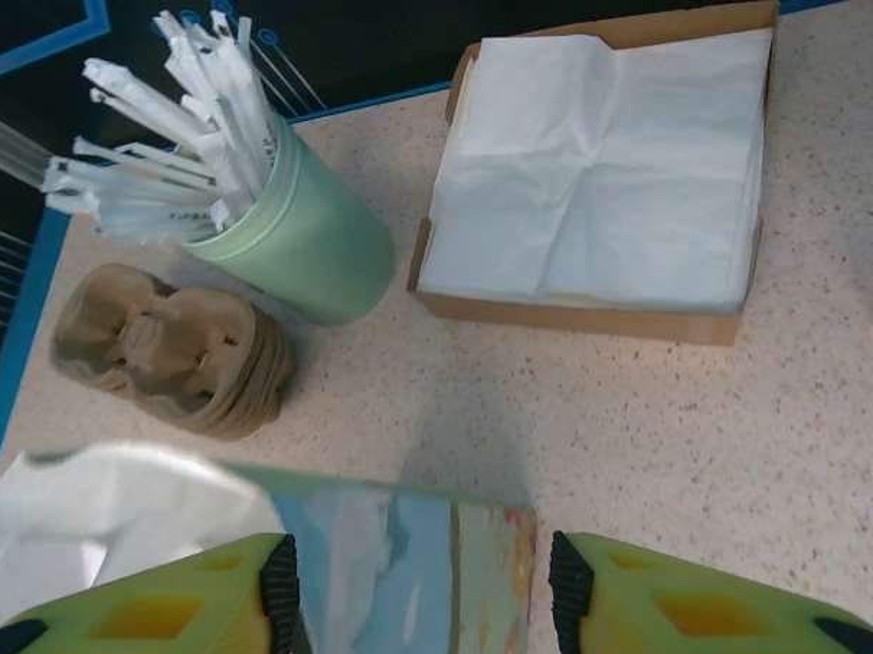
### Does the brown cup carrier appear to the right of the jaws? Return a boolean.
false

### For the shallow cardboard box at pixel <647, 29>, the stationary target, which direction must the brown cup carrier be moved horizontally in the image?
right

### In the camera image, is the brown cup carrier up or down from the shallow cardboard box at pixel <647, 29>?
down

